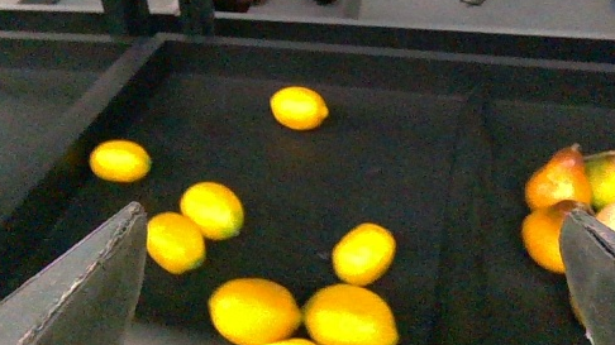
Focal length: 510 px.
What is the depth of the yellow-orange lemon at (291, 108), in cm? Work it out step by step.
Actual size ≈ 9.1 cm
Edges: (271, 108), (328, 108)
Size in pixels = 328 − 271 = 57 px
Distance from the camera = focal length × actual size ÷ size in pixels = 510 × 9.1 ÷ 57 = 81.4 cm
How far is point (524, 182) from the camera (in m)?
0.677
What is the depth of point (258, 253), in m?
0.601
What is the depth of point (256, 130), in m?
0.810
